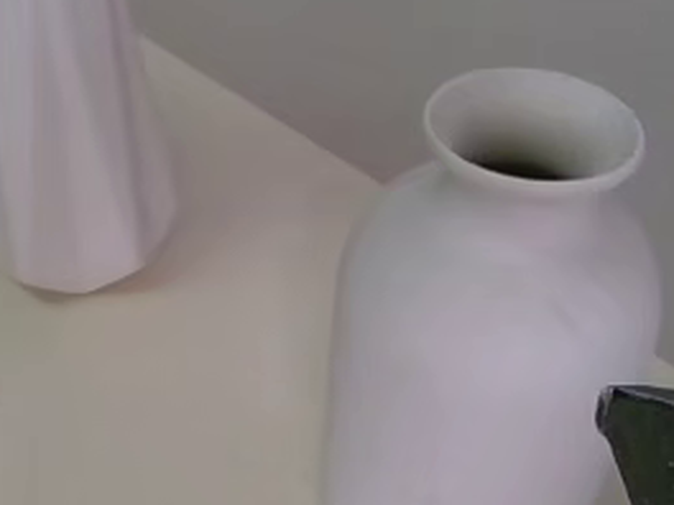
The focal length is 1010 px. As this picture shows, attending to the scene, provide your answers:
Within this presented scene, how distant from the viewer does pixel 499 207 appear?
0.714ft

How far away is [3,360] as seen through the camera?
350 mm

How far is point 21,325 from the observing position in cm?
36.4

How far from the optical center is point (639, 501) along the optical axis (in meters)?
0.102

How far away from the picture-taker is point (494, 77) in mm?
240

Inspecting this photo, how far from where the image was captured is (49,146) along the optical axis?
1.105 feet

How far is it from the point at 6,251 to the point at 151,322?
0.196ft

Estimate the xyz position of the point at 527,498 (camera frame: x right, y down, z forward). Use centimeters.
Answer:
(4.6, 6.0, 25.1)

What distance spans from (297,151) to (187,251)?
0.280ft

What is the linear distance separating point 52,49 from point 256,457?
0.147 m

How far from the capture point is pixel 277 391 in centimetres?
35.1

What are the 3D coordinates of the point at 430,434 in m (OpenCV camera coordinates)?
(0.022, 0.044, 0.243)

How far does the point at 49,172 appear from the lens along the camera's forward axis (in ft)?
1.121

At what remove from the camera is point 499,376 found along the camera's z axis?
22.7 centimetres

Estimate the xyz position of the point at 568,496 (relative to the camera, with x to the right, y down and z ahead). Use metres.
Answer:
(0.057, 0.061, 0.258)
